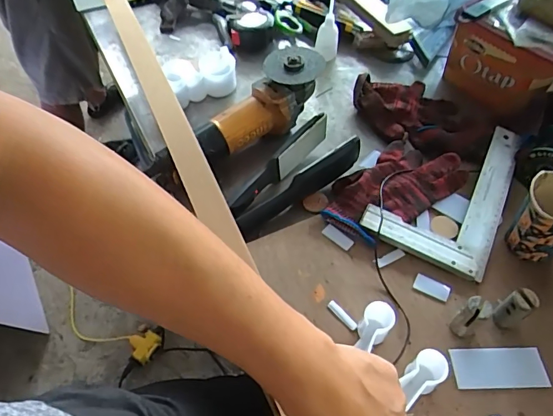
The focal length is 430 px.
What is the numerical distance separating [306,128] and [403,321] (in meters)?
0.279

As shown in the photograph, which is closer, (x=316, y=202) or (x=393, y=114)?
(x=316, y=202)

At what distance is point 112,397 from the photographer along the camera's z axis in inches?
16.71

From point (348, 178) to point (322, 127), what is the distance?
90 mm

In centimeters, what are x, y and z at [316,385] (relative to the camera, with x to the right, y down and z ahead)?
(2.6, 11.5, 27.8)

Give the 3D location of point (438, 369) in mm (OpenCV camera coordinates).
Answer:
(152, 151, 403)

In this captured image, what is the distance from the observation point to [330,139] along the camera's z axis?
672 mm

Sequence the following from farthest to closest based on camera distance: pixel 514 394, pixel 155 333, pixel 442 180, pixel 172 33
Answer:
pixel 155 333 → pixel 172 33 → pixel 442 180 → pixel 514 394

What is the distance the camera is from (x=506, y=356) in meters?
0.445

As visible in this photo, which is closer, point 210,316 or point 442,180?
point 210,316

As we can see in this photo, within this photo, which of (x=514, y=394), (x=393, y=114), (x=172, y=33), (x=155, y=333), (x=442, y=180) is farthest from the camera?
(x=155, y=333)

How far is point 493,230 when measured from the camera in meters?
0.529

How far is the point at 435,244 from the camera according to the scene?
0.509 metres

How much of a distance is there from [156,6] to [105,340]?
874mm

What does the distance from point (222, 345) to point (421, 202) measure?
37.2cm

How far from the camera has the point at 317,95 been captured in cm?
71.6

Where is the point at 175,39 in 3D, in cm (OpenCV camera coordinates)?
(-19.0, -31.5, 80.5)

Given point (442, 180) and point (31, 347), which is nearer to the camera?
point (442, 180)

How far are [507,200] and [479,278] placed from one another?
0.424ft

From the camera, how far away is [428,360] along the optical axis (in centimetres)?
40.6

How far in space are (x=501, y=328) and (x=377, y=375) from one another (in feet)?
0.689

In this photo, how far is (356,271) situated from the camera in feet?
1.652

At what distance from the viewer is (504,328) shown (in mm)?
459
